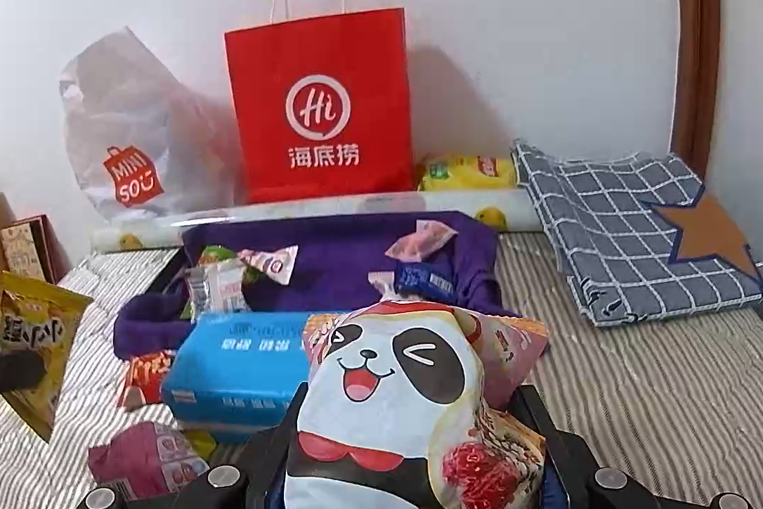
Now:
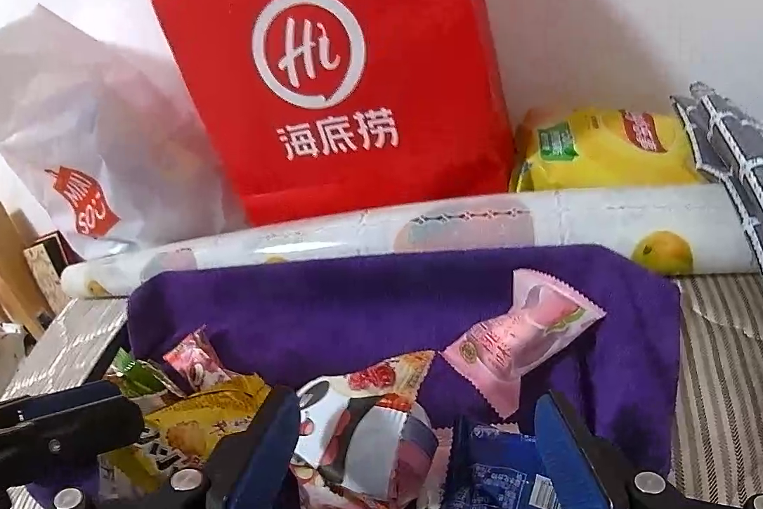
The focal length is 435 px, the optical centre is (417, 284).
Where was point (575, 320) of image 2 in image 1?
[444, 234]
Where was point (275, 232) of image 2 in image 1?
[286, 204]
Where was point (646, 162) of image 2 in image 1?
[487, 180]
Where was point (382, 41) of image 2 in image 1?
[359, 110]
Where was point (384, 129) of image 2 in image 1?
[352, 155]
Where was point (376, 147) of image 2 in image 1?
[345, 164]
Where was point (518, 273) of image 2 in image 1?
[418, 221]
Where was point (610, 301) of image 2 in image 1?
[462, 230]
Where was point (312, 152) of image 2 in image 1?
[307, 164]
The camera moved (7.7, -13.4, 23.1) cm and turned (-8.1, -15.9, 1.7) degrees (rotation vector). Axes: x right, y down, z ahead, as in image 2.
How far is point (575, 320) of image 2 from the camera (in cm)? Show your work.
In image 1: (444, 234)
Lens distortion: too large to triangulate
Estimated depth ~ 18.6 cm
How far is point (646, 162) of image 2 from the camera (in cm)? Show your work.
In image 1: (487, 180)
Lens distortion: too large to triangulate
Estimated depth ~ 26.5 cm
